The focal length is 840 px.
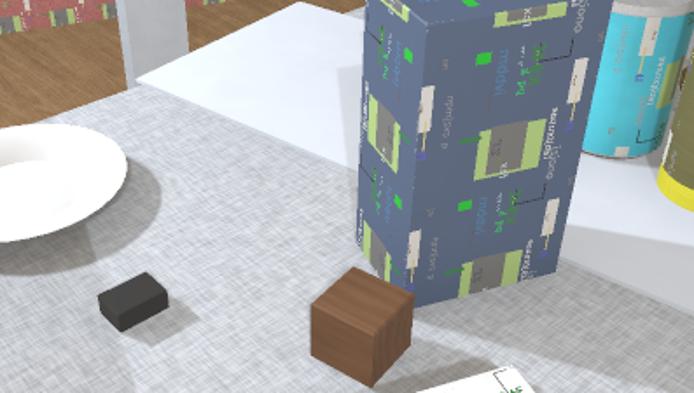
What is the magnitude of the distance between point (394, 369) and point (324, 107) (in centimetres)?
27.1

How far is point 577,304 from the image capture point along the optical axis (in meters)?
0.471

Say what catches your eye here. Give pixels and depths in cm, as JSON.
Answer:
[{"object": "plate", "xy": [16, 182], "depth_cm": 54.8}]

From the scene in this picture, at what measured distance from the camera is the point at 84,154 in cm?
56.7

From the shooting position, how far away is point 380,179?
44.9 cm

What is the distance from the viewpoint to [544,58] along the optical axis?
0.398 m

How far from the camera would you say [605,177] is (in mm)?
573

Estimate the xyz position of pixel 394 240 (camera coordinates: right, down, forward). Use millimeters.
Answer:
(24, 23, 448)

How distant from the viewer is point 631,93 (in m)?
0.558

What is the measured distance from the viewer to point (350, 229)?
0.522m

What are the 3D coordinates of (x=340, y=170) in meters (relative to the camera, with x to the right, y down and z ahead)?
(-0.005, -0.018, 0.577)

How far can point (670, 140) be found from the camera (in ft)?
1.791
